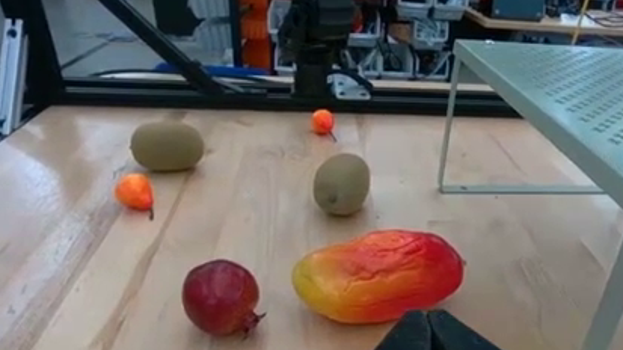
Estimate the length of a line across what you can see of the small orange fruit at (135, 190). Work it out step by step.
Actual size ≈ 3.5 cm
Edge pixels: (117, 182), (153, 199)
Size in the image = √((153 − 117)² + (199 − 182)²) = 40 px
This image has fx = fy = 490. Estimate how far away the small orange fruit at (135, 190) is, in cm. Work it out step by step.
Distance = focal length × actual size ÷ size in the image = 490 × 3.5 ÷ 40 = 42.9 cm
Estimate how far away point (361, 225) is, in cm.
45.9
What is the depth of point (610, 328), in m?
0.224
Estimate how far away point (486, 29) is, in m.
2.378
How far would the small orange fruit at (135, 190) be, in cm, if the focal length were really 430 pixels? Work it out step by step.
Distance = focal length × actual size ÷ size in the image = 430 × 3.5 ÷ 40 = 37.6 cm
